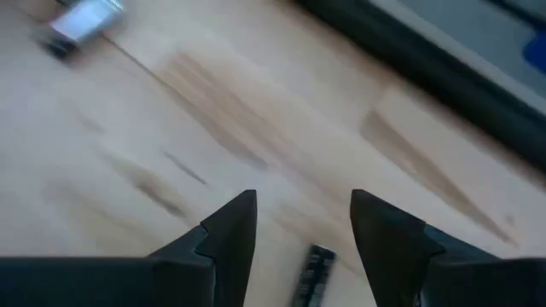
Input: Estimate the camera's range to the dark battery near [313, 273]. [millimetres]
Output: 135
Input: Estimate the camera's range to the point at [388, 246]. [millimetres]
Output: 75
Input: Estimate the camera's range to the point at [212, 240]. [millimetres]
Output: 66
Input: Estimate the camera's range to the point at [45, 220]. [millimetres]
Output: 139
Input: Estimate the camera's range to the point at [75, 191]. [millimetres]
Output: 144
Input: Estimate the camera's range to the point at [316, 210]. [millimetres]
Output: 146
